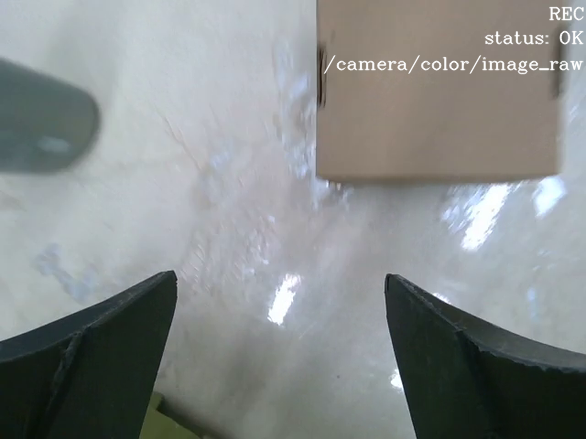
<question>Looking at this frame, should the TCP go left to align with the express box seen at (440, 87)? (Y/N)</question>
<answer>N</answer>
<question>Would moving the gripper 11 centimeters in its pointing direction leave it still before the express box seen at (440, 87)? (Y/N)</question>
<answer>N</answer>
